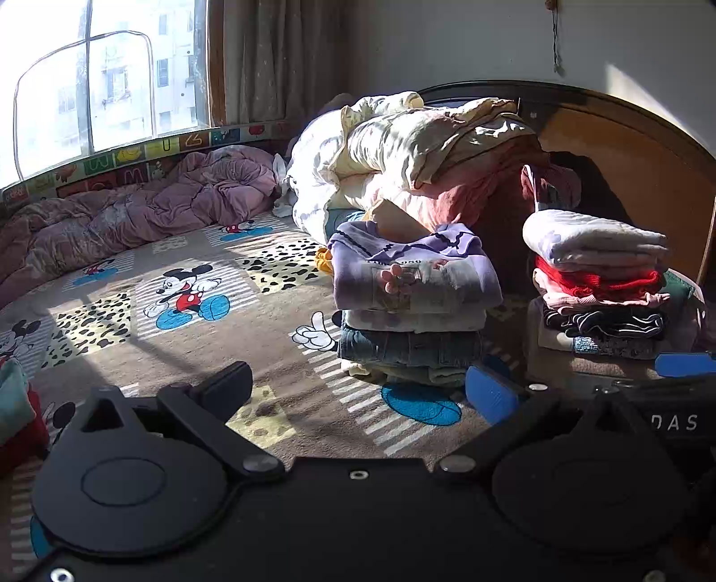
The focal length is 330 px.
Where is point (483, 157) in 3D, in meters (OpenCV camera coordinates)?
(0.298, -0.313, 0.719)

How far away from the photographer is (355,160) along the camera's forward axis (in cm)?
89.9

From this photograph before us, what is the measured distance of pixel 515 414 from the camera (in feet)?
0.257

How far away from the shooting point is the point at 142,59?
113.6cm

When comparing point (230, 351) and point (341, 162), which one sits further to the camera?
point (341, 162)

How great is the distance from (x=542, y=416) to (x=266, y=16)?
200.0 cm

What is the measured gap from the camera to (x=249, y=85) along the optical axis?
1.481 metres

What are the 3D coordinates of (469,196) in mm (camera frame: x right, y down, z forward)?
(246, -204, 696)

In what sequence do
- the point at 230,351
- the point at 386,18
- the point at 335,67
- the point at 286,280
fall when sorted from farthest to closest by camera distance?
the point at 335,67 > the point at 386,18 > the point at 286,280 > the point at 230,351

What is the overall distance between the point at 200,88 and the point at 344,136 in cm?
112.7

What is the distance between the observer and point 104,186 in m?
1.244

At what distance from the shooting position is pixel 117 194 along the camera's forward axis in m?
1.234

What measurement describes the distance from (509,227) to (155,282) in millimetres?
970

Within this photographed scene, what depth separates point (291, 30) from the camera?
4.605ft

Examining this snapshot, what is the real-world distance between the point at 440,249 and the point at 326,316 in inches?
11.54

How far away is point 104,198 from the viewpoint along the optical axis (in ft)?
3.902

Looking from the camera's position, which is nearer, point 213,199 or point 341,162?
point 341,162
